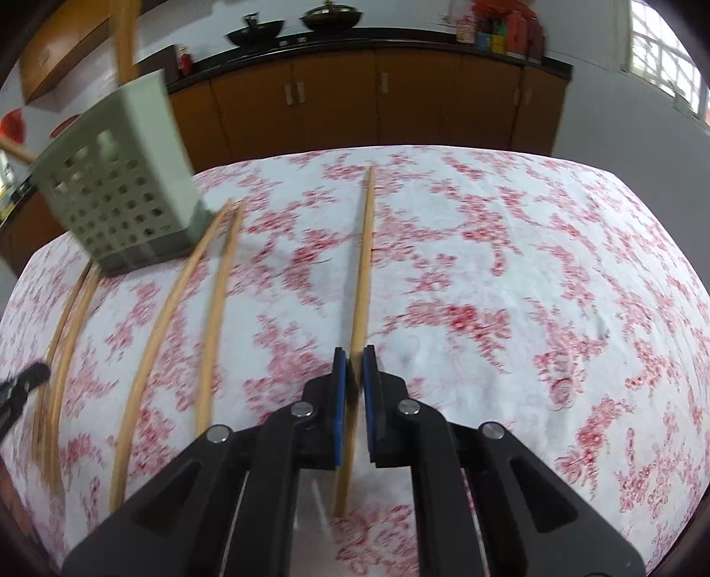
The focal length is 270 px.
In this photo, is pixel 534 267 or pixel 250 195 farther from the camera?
pixel 250 195

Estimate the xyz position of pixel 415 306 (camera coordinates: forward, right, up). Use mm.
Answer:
(147, 34, -9)

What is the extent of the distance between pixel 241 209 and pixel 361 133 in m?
1.179

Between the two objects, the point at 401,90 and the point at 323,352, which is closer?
the point at 323,352

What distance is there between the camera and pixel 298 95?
0.972m

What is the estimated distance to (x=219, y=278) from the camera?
0.167 meters

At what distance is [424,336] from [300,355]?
63 millimetres

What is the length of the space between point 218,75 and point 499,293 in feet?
4.396

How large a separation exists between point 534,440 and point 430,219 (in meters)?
0.163

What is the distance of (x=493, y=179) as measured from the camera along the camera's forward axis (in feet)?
0.777

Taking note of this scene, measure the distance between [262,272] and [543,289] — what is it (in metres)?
0.185

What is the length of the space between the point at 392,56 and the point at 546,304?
1256mm

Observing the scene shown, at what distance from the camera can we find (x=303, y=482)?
9.4 cm

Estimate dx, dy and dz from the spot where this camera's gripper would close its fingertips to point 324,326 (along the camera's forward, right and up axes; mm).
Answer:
(13, -17, 17)

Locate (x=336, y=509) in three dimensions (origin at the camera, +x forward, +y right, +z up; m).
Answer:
(0.086, -0.007, -0.091)

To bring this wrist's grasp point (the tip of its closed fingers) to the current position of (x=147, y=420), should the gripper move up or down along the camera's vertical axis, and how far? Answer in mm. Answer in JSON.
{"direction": "down", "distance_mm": 37}

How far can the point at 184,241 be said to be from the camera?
0.587ft

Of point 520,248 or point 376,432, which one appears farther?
point 520,248

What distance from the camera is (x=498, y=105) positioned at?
40.66 inches

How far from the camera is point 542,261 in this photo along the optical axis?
6.47 inches

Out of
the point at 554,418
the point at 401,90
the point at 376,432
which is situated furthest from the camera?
the point at 401,90

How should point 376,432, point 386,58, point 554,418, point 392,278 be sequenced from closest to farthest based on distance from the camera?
point 376,432 → point 554,418 → point 392,278 → point 386,58

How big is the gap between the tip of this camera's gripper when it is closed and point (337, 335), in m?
0.019

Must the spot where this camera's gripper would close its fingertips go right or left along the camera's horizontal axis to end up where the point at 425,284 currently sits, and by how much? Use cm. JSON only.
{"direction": "right", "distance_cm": 4.1}

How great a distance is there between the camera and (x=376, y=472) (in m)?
0.096

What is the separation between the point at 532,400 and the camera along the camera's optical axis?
0.350 ft

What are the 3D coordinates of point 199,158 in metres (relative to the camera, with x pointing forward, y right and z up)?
(1.109, -0.788, 0.669)
